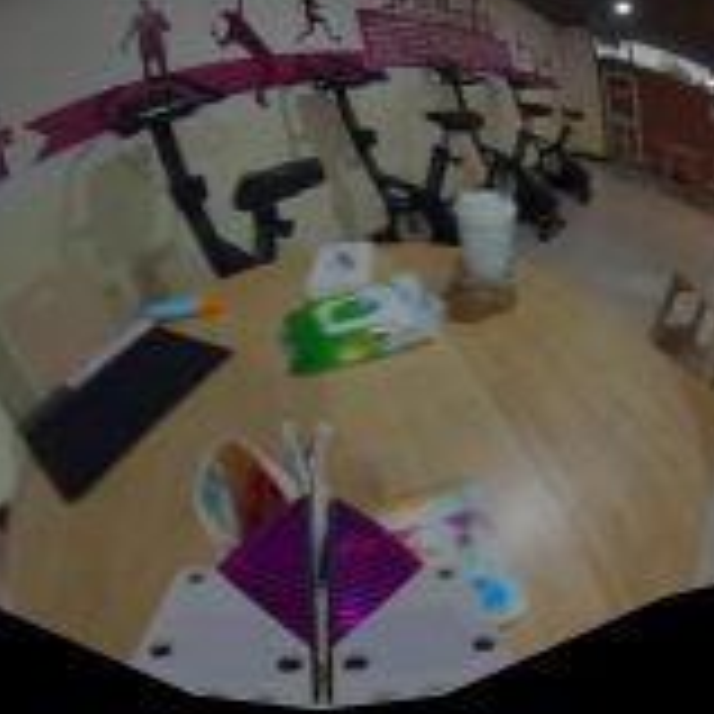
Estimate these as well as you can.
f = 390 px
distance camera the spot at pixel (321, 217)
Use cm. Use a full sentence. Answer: The range from the camera to the spot at pixel (321, 217) is 250.7 cm.
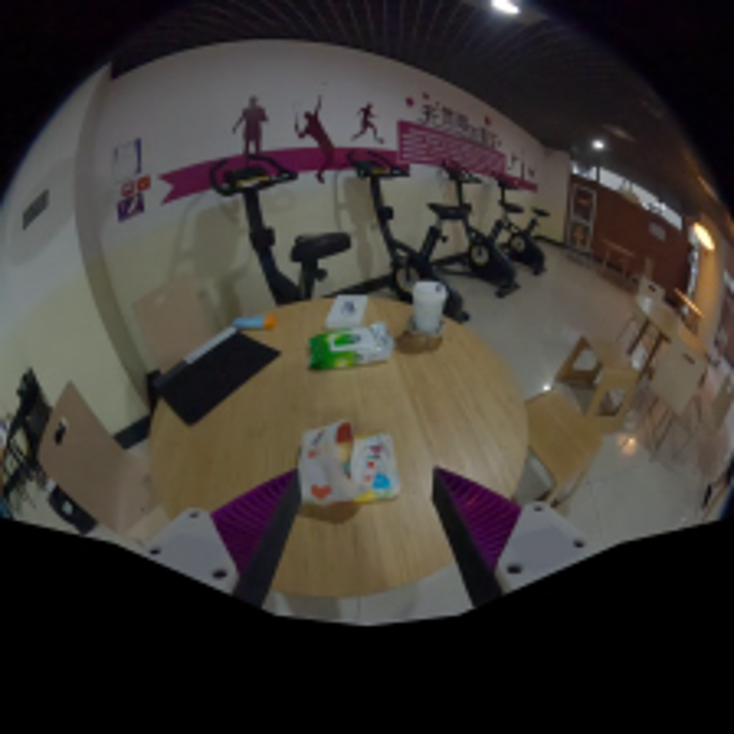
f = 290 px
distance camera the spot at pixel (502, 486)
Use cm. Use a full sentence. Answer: The range from the camera to the spot at pixel (502, 486) is 43.2 cm.
